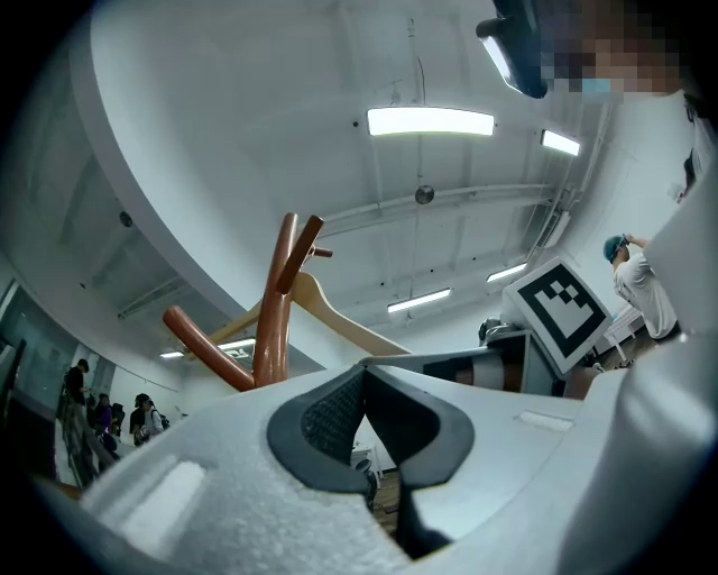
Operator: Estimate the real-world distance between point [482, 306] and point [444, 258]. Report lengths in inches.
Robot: 78 inches
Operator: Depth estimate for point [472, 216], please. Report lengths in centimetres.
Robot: 244 centimetres
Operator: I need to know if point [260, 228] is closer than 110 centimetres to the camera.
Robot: no
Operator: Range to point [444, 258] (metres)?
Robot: 3.09 metres
